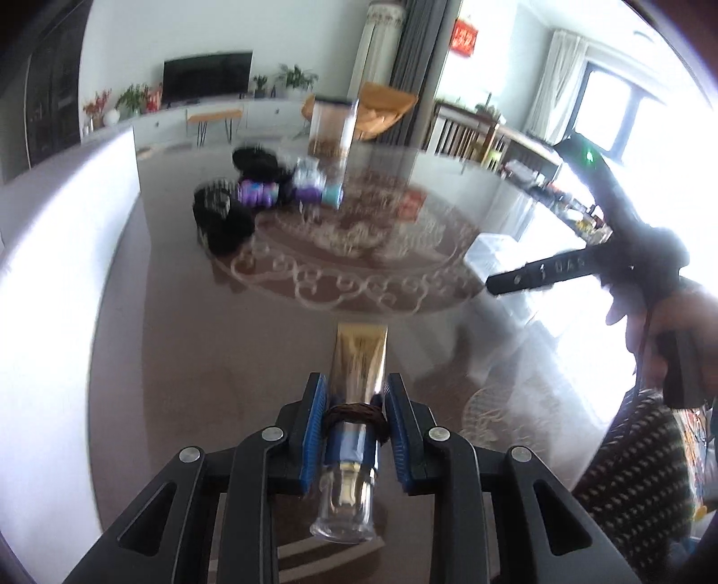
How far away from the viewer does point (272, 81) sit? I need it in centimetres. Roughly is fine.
It's 201 cm away.
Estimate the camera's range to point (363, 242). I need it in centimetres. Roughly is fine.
Roughly 28 cm.
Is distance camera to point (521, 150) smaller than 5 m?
Yes.
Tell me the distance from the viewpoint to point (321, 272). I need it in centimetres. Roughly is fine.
It's about 23 cm away.
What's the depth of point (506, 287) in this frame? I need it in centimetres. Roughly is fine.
Maybe 21 cm.
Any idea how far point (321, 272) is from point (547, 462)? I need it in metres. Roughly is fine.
That's roughly 0.24 m.
